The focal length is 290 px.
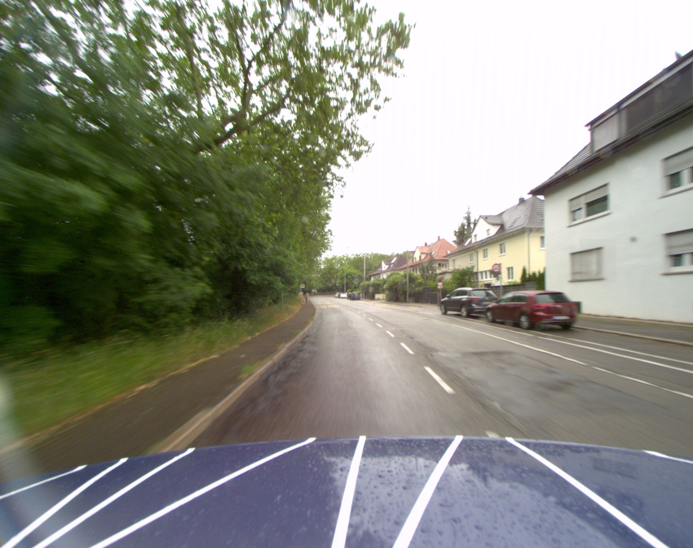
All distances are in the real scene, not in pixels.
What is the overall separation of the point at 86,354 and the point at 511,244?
109 ft

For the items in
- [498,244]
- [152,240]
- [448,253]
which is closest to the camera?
[152,240]

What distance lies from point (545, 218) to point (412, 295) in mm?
21082

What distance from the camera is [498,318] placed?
38.6ft

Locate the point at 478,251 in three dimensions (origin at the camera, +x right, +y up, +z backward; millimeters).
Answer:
(17364, 2839, -36463)

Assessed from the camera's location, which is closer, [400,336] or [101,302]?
[101,302]

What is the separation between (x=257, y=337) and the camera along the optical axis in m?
10.4

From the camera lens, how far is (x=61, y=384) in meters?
4.31

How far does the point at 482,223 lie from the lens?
36.9 m

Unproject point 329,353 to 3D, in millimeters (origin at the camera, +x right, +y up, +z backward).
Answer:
(-449, -2236, -7972)

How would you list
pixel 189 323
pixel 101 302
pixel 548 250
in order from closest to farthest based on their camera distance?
pixel 101 302, pixel 189 323, pixel 548 250

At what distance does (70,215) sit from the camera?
3900 mm

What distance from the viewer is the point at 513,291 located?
56.0 feet

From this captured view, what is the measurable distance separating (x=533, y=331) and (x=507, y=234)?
23.2 metres

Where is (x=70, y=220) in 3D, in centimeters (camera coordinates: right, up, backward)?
(-361, 69, -406)

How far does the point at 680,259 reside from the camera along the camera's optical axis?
10024mm

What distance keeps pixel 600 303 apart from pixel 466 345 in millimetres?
10017

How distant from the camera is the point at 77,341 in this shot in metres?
6.85

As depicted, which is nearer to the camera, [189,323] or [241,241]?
[189,323]

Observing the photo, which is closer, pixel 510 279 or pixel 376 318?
pixel 376 318

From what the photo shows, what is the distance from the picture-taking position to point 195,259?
25.5 feet

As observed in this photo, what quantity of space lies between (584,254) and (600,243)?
3.44 ft

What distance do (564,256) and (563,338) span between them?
894cm
